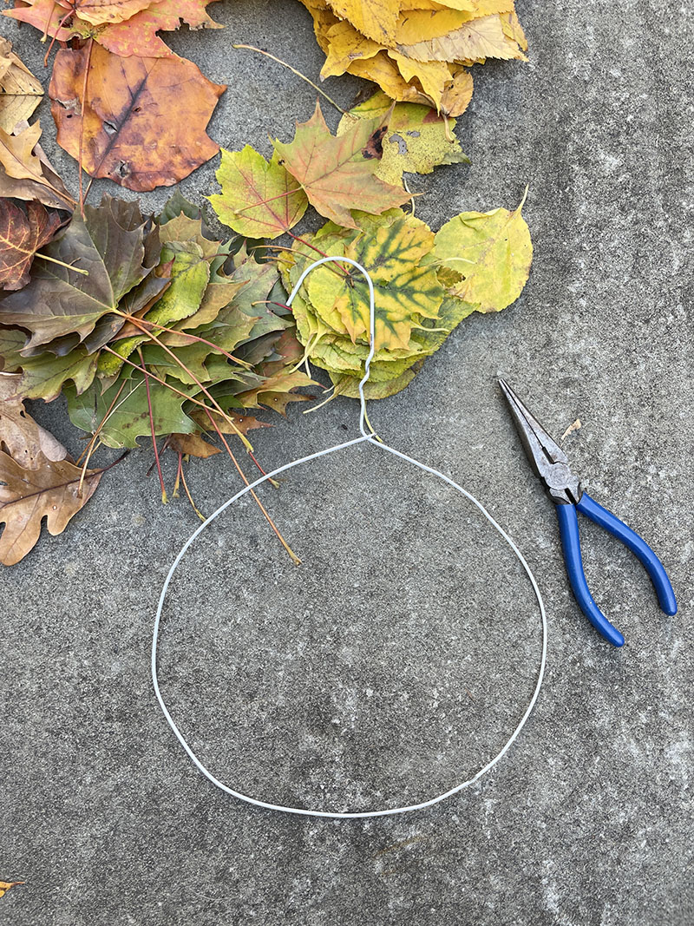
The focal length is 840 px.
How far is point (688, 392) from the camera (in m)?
0.647
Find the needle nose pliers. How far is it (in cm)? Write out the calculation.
Pixel: (569, 519)
Endpoints: (499, 380), (623, 645)
Span in the image = √((623 − 499)² + (645 − 380)²) = 293 px
Real span ≈ 21.3 cm
Depth = focal length × real span / span in the image = 840 × 21.3 / 293 = 61.1 cm
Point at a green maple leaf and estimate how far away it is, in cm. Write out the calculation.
Pixel: (341, 167)
Endpoints: (296, 133), (391, 207)
Span in the image = √((391 − 296)² + (207 − 133)²) = 120 px
Real span ≈ 8.5 cm
Depth = focal length × real span / span in the image = 840 × 8.5 / 120 = 59.5 cm
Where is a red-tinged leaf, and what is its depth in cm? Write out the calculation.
Pixel: (134, 114)
Endpoints: (49, 87), (218, 147)
Span in the image = √((218 − 49)² + (147 − 87)²) = 179 px
Real span ≈ 12.9 cm
Depth = focal length × real span / span in the image = 840 × 12.9 / 179 = 60.5 cm
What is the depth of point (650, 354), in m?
0.646
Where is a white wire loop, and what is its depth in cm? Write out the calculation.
Pixel: (291, 465)
Endpoints: (342, 817), (356, 261)
Span in the image = √((356 − 342)² + (817 − 261)²) = 556 px
Real span ≈ 40.6 cm
Depth = focal length × real span / span in the image = 840 × 40.6 / 556 = 61.3 cm
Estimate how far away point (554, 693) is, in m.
0.626
